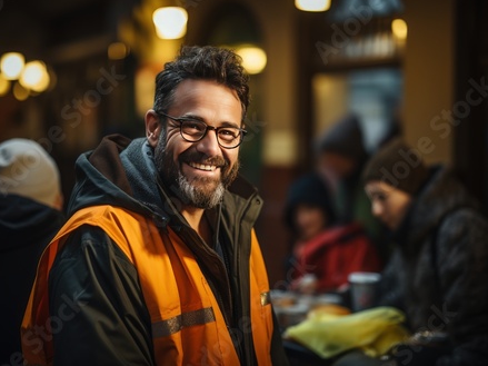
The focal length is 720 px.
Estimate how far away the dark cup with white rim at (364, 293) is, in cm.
435.2
